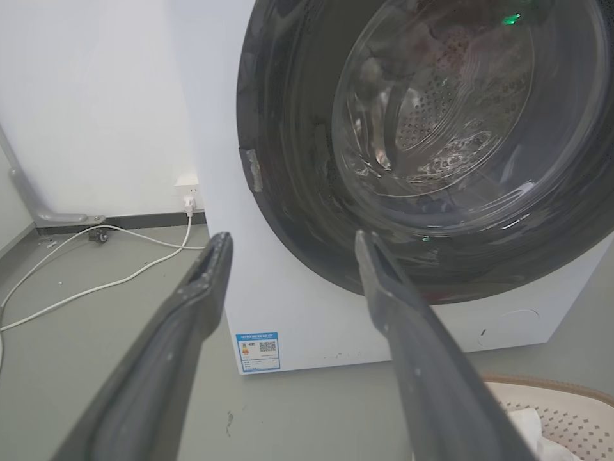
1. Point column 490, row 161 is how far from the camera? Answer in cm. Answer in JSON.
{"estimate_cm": 42.7}
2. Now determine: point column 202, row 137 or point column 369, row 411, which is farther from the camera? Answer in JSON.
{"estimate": "point column 369, row 411"}
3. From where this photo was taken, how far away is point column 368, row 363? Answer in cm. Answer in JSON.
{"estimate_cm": 63.8}
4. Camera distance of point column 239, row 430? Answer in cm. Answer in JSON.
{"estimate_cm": 54.7}
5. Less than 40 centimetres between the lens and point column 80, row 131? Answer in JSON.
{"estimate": false}
